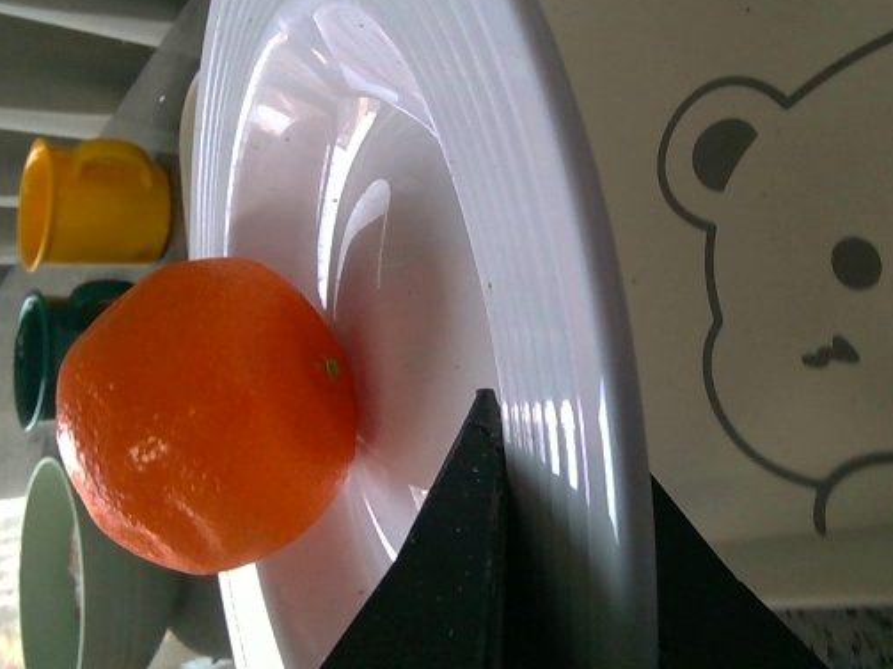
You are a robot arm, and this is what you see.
If you kept only the pixel columns with index above width / 2, would the yellow mug at (94,199) still be visible? No
To centre the yellow mug at (94,199) in view, should the wrist camera pan right or left? Left
In a horizontally flipped copy of this image, which side of the dark green mug at (50,322) would the orange at (208,401) be on, right or left? Left
Would 'it's to the left of the orange at (208,401)' be a correct hint for locating the dark green mug at (50,322) in this photo? Yes
